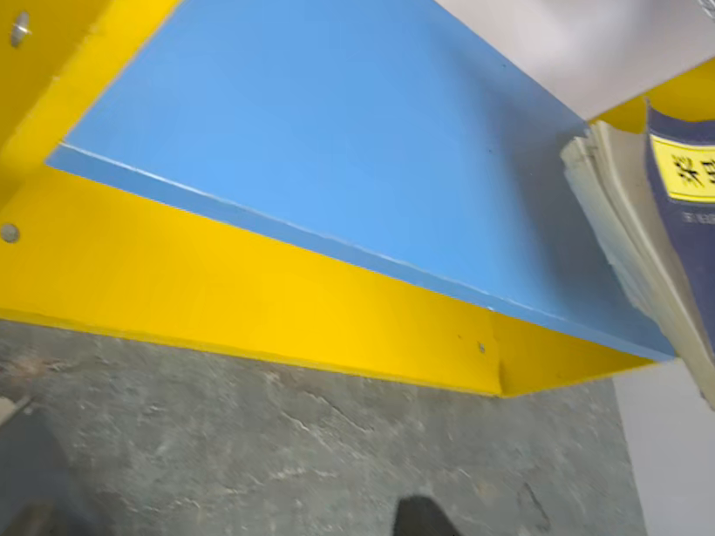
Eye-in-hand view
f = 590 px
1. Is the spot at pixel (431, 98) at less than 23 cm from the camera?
No.
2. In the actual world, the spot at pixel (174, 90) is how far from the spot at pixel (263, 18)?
About 7.6 cm.
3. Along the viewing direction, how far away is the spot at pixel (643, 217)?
About 30.9 cm.
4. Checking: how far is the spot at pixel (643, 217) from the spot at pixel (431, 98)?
About 11.3 cm.
